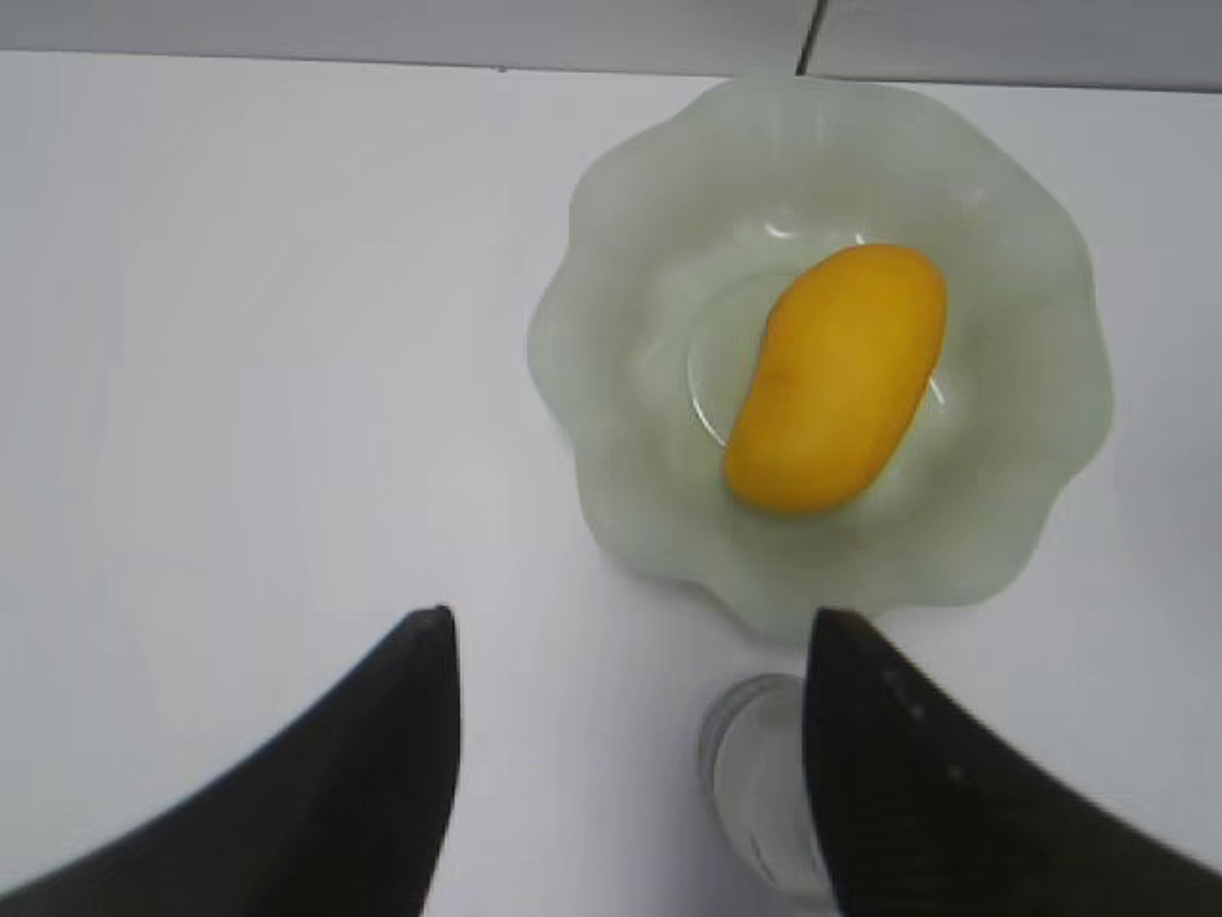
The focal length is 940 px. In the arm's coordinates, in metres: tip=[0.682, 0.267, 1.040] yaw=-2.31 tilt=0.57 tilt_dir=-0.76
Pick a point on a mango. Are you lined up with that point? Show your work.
Mango: at (850, 344)
Spot straight below the gripper: (612, 647)
Offset right in the image ≈ 0.084 m
Offset up in the image ≈ 0.108 m
Image right, in the arm's axes = (cos(yaw), sin(yaw)) = (cos(-2.31), sin(-2.31)) = (-0.674, -0.739)
Image up, in the arm's axes = (-sin(yaw), cos(yaw)) = (0.739, -0.674)
Move = offset right × image right + offset up × image up = 0.084 × (-0.674, -0.739) + 0.108 × (0.739, -0.674) = (0.023, -0.135) m
New position = tip + move = (0.682, 0.267) + (0.023, -0.135) = (0.705, 0.132) m
Distance to move = √(0.023² + (-0.135)²) = 0.137 m
Lined up (within 0.02 m)? 0.137 ≥ 0.02, so no
